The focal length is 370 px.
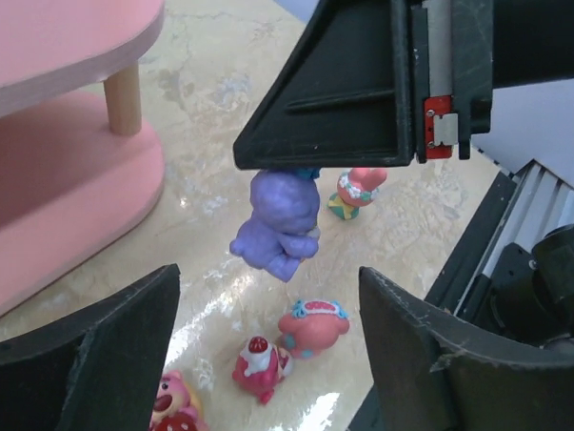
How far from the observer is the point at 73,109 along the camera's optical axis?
36.2 centimetres

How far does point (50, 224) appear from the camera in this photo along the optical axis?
296 mm

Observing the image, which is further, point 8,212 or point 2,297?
point 8,212

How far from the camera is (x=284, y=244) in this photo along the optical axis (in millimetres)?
178

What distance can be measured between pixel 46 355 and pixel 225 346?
0.254 meters

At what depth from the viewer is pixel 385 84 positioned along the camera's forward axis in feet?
0.426

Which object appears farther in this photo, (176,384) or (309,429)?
(309,429)

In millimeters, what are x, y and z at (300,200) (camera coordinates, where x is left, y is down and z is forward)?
(-6, -6, 164)

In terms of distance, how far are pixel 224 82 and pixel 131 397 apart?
449 mm

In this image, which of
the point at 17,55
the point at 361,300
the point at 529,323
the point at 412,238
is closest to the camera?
the point at 361,300

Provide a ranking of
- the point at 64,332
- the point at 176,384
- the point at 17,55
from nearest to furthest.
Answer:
1. the point at 64,332
2. the point at 17,55
3. the point at 176,384

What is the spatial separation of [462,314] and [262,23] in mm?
510

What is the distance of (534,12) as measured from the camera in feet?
0.342

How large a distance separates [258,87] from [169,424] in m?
0.410

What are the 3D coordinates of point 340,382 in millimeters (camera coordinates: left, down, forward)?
(-46, 145, 319)

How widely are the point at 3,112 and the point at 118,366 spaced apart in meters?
0.137

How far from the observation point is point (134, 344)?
0.103 m

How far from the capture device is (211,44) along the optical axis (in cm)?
52.5

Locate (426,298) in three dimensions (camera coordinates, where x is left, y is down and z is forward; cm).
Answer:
(-14.8, 8.8, 39.0)

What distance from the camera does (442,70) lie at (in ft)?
0.370

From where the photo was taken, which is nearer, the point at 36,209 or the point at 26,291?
the point at 26,291

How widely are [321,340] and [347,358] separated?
0.203 feet

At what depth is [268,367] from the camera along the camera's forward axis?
25.6 centimetres
